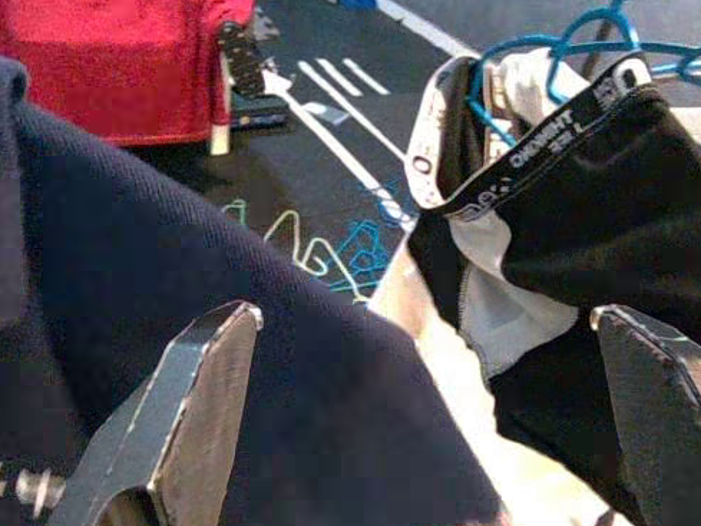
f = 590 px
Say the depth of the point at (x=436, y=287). Around 47.0 cm
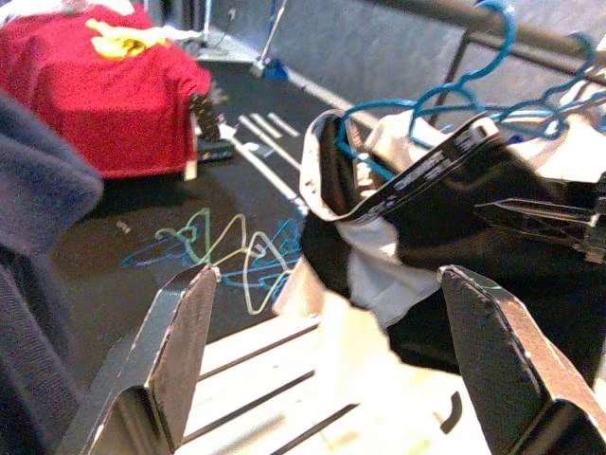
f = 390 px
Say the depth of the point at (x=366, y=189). Around 46.5 cm
